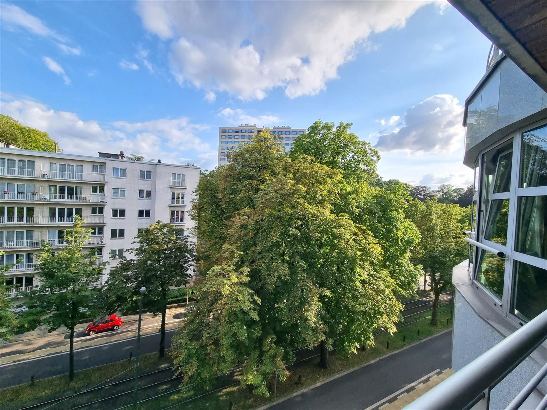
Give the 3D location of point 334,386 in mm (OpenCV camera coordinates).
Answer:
(3051, 9154, 12602)

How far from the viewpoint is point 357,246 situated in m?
9.53

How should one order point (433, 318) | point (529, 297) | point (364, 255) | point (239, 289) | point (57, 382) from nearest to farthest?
point (529, 297), point (239, 289), point (364, 255), point (57, 382), point (433, 318)

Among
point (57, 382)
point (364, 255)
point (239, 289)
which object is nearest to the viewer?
point (239, 289)

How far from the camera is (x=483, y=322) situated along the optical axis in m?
4.24

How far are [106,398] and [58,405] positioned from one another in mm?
1845

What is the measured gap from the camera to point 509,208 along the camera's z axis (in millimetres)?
4074

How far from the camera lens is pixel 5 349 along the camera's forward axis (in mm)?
15883

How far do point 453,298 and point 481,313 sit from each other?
24423 mm

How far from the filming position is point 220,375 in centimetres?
1277

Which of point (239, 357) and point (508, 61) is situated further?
point (239, 357)

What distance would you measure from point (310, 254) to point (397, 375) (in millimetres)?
9785

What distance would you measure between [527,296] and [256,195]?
334 inches

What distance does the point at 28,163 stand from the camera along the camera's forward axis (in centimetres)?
2112

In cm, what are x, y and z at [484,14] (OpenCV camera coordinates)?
(144, -130, 171)

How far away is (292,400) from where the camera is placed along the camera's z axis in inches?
459

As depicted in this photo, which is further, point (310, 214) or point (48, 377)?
point (48, 377)

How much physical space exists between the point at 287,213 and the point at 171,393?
10.1 meters

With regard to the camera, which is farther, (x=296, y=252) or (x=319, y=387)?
(x=319, y=387)

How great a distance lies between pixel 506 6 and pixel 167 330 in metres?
21.9

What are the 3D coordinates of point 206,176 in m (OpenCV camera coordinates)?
(-4.64, -1.98, 17.30)

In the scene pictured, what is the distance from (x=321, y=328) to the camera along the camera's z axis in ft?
28.4

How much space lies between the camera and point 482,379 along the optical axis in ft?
2.53
